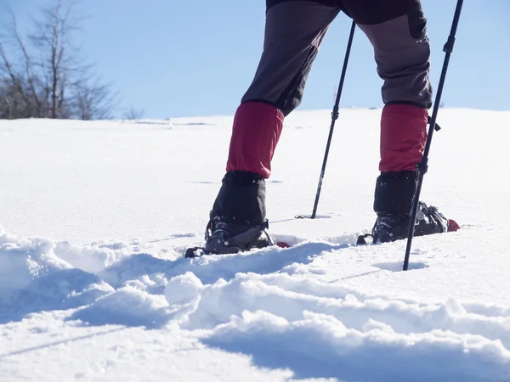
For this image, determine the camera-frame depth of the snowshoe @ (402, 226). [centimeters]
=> Approximately 237.0 centimeters.
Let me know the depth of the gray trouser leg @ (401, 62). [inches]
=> Approximately 93.2 inches.
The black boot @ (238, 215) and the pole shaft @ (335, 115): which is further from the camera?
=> The pole shaft.
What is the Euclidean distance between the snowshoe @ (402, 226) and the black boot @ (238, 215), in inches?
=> Approximately 19.9 inches.
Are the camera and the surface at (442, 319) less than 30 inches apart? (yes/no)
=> No.
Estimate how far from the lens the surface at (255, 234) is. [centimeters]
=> Approximately 226.0 centimeters.
